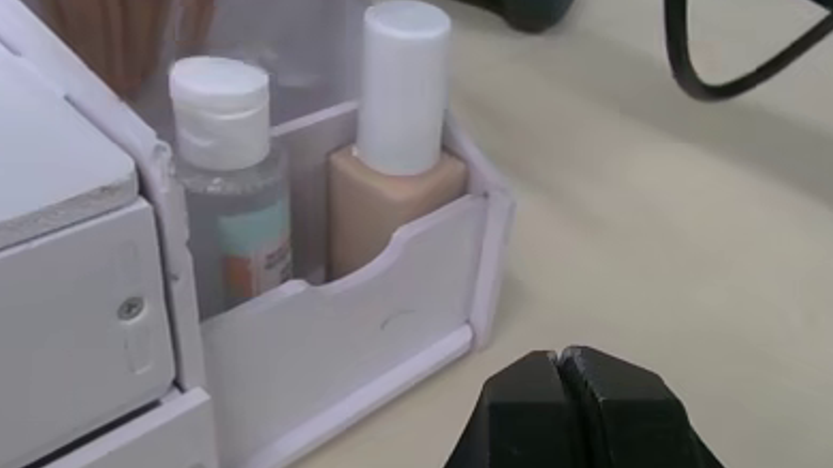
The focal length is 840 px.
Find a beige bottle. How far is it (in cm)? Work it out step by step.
Pixel: (394, 176)
Endpoints: (397, 1), (397, 227)
Apparent span = 227 − 1 = 226 px
Physical span ≈ 6.5 cm
Distance from the camera = focal length × physical span / apparent span = 840 × 6.5 / 226 = 24.2 cm
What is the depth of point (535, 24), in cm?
51.3
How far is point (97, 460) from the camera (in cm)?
18.5
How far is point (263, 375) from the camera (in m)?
0.229
